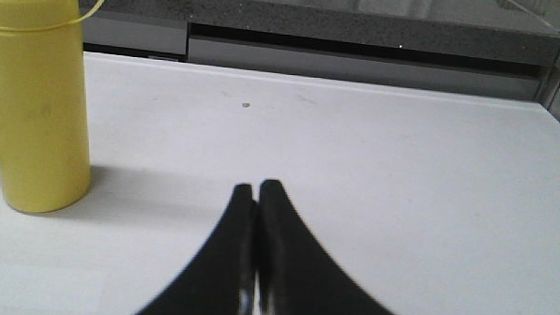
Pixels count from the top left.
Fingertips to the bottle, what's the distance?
22.0 cm.
